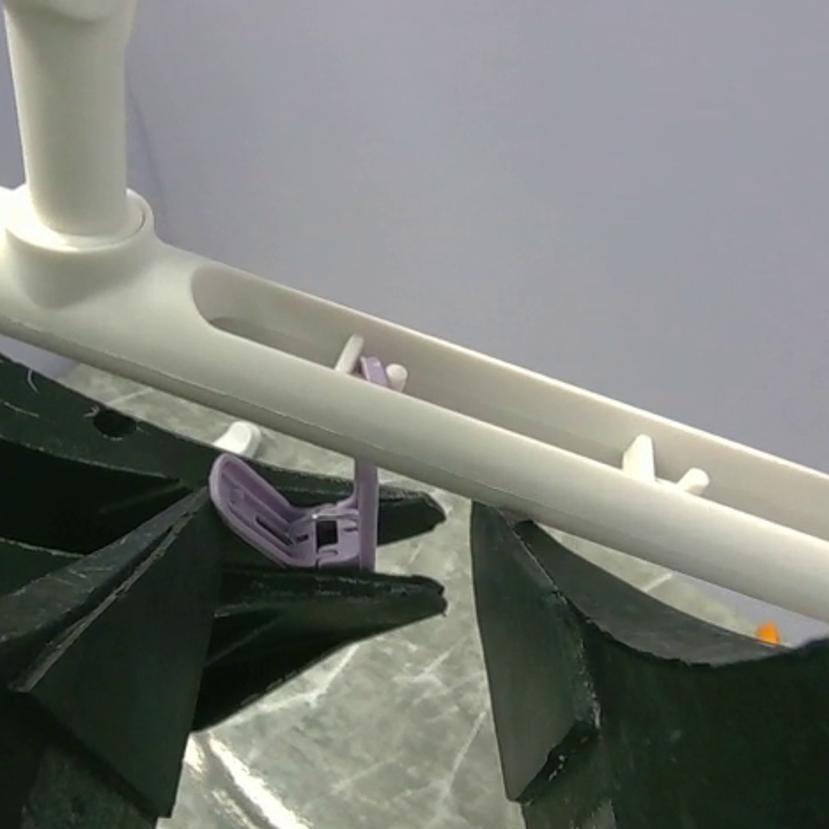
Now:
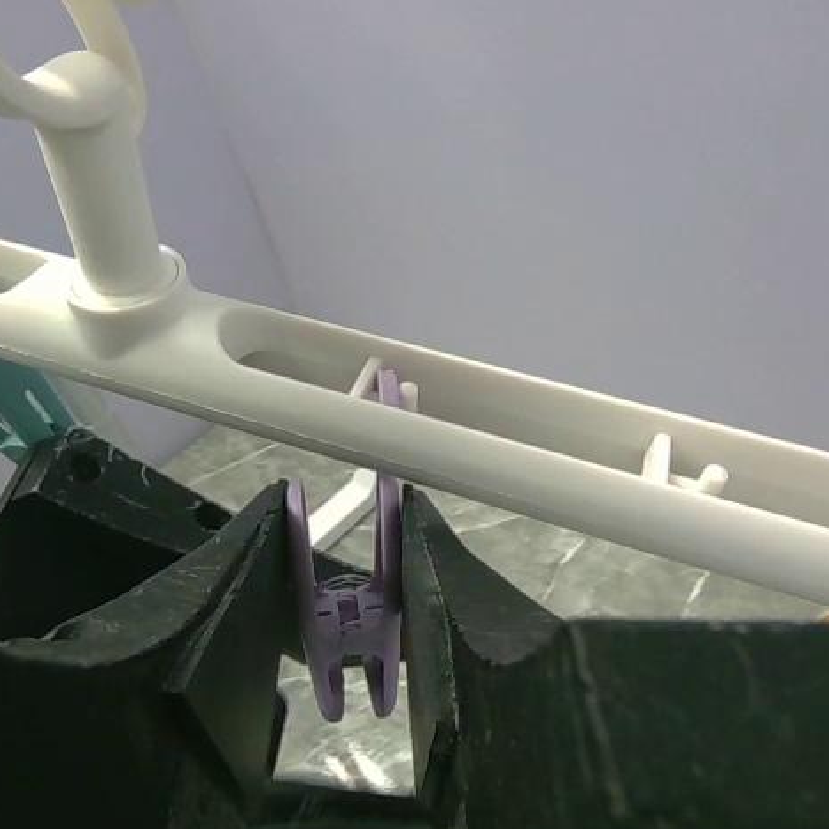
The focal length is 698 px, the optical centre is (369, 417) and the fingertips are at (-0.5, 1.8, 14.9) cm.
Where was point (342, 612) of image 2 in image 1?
[318, 542]
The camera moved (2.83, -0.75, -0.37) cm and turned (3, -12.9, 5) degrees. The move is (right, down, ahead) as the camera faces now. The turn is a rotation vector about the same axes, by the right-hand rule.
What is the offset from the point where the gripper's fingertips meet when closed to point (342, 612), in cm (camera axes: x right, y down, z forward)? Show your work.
Match in image 1: (318, 542)
Lens distortion: small
With the camera's turn undone = (318, 542) rotated by (-3, 12.9, -5) degrees = (489, 579)
Shift in x = 489 - 342 = 147 px
Pixels from centre = 489 - 369 = 120 px
Depth = (focal length · move right - pixels from centre · move ahead) / shift = (698 · 2.83 - 120 · (-0.37)) / 147 = (1975.34 - (-44.4)) / 147 = 2019.74 / 147 = 13.7 cm
Right of the camera = (x - centre x) · depth / focal length = (342 - 369) · 13.7 / 698 = -0.5 cm
Down from the camera = (y - centre y) · depth / focal length = (612 - 417) · 13.7 / 698 = 3.8 cm
From the fingertips = (right, down, depth) - fingertips = (-0.5, 3.8, 13.7) - (-0.5, 1.8, 14.9) = (0.0, 2.0, -1.2) cm
Between the fingers? yes
